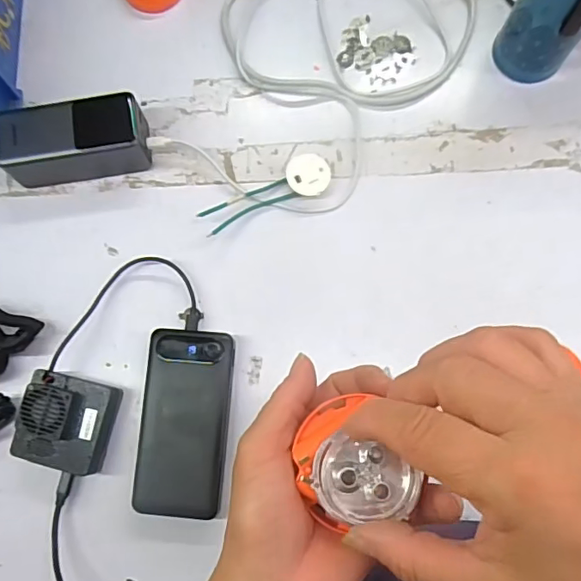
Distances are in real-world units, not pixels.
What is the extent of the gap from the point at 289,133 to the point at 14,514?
433 mm

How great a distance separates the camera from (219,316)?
0.48 m

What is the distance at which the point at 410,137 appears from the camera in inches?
20.41

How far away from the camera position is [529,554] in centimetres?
17.3

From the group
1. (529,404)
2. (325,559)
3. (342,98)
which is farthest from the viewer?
(342,98)

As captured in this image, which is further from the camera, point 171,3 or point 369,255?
point 171,3

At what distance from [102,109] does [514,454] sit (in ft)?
1.48

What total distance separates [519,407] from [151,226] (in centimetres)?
39.8

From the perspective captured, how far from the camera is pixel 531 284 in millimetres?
485

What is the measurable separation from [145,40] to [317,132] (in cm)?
20.3

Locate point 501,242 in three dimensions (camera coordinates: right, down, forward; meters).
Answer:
(0.191, -0.042, 0.493)

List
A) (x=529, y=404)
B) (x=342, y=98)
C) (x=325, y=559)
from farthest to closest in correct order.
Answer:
(x=342, y=98) > (x=325, y=559) > (x=529, y=404)

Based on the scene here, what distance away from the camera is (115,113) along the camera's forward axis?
1.576 ft

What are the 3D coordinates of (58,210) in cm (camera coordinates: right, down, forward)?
(-23.0, -7.9, 51.5)

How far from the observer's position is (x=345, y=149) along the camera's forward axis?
0.52m

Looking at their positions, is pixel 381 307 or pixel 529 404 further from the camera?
pixel 381 307

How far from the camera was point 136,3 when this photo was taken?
0.55 m

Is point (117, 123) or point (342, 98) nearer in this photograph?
point (117, 123)

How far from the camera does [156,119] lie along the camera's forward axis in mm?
529

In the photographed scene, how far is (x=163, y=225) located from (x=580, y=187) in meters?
0.39

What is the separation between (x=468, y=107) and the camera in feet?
1.72

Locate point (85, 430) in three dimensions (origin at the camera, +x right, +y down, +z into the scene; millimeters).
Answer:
(-172, 117, 425)

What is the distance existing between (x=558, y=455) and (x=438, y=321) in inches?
11.93
